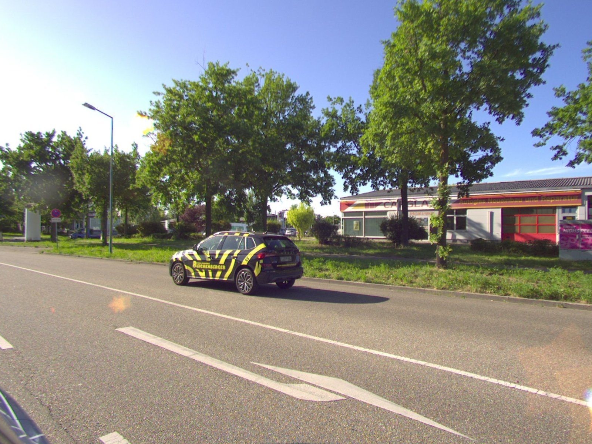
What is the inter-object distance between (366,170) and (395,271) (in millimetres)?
13060

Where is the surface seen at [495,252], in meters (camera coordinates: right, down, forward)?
(10.15, 1.48, 18.63)

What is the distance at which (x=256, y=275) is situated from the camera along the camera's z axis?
8789 millimetres

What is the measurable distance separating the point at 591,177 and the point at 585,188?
307 inches

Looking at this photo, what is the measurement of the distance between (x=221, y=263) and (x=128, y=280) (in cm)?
422

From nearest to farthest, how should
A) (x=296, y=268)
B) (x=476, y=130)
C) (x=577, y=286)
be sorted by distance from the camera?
(x=296, y=268) < (x=577, y=286) < (x=476, y=130)

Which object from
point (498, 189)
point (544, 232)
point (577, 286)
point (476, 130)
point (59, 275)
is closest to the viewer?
point (577, 286)

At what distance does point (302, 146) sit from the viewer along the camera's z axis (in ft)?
80.9

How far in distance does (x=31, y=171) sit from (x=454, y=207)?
35.0 metres

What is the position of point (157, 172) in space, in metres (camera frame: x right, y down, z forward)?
(-7.25, -2.50, 19.42)

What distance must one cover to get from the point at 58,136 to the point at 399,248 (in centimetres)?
3531

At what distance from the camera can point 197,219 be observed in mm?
62219

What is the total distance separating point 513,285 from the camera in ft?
30.7

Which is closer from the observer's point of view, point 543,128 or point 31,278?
point 31,278

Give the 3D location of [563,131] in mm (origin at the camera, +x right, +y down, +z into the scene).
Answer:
(11949, -3937, 16344)

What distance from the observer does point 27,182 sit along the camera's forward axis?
31.5m

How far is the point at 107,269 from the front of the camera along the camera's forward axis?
15.5m

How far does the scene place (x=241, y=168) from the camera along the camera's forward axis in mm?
17246

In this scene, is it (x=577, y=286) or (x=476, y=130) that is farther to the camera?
(x=476, y=130)

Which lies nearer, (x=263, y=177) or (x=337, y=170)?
(x=263, y=177)

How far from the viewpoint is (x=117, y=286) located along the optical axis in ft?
34.2

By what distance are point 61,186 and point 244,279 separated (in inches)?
1350

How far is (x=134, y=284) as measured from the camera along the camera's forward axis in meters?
10.8
